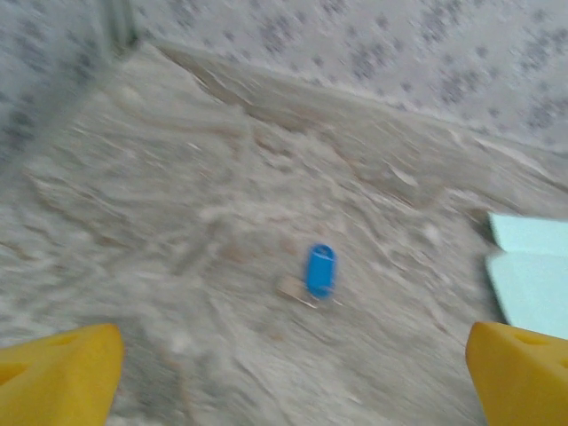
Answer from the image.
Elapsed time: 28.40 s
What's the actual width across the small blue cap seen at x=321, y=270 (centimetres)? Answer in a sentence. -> It's about 2.6 cm across.
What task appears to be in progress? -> The gripper appears to be positioned to pick up the small blue object, possibly to place it in the mint-coloured item.
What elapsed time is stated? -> The stated elapsed time is 28.40 s.
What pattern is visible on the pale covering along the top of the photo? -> It bears a floral-looking pattern in greyish purple.
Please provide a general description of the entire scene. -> The slightly blurred photo shows a grey-brown, marble-like surface with a small blue cylindrical object lying on it near the centre. A pale mint-coloured item with an open flap rests at the right, and a patterned covering runs along the top and left. Two yellow gripper fingers are visible in the lower corners.
